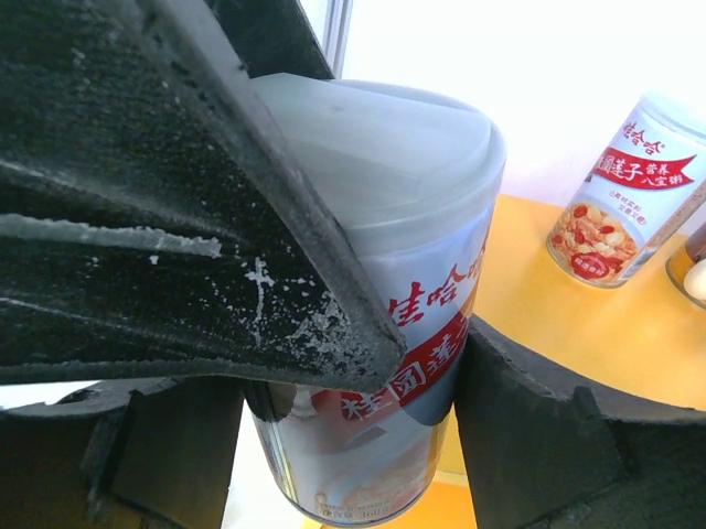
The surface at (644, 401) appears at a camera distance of 2.7 inches.
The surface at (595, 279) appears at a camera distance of 11.9 inches.
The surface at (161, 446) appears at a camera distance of 2.9 inches.
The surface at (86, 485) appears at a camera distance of 2.3 inches.
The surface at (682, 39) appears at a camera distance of 16.8 inches.
